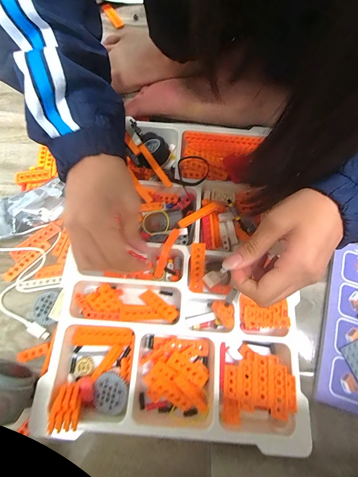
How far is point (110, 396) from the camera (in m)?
0.252
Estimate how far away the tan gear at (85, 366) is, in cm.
27.4
